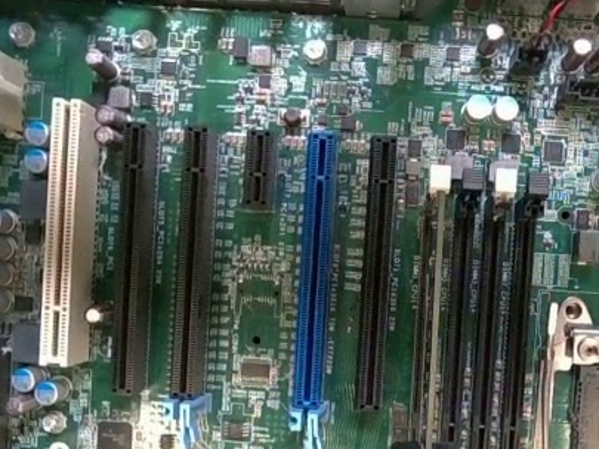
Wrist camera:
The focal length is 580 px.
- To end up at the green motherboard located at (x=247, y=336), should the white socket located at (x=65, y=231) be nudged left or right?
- right
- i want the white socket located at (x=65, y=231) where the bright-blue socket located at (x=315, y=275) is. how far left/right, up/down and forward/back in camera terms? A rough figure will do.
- right 0.08m, then down 0.01m, then forward 0.01m
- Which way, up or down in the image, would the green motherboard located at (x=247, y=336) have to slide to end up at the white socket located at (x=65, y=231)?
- up
